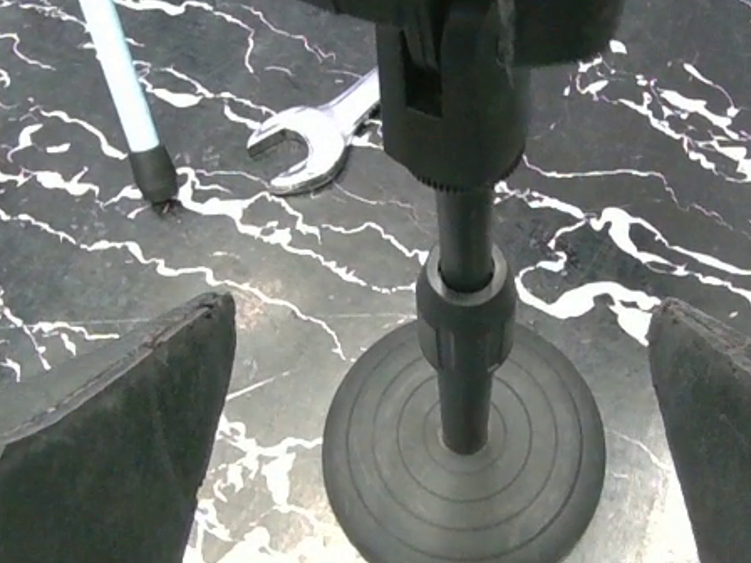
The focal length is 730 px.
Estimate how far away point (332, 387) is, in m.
0.30
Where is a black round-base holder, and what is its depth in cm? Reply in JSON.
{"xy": [461, 525], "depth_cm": 26.9}
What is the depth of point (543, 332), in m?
0.32
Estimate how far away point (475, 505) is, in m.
0.27
